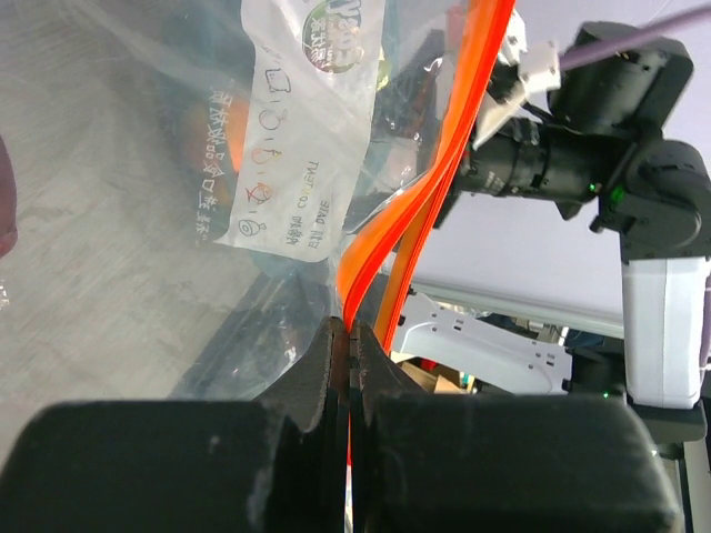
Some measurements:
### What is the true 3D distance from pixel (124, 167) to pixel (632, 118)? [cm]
35 cm

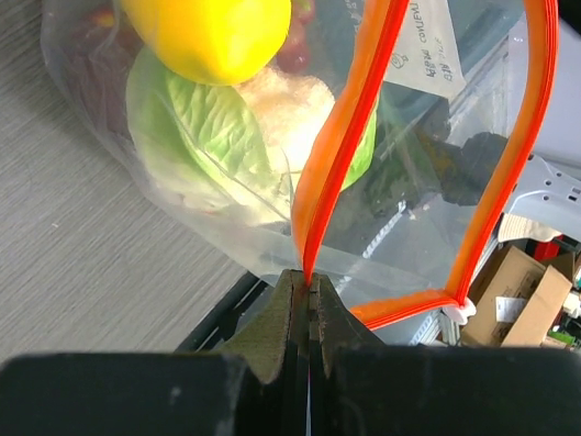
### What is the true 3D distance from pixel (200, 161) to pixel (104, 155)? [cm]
15 cm

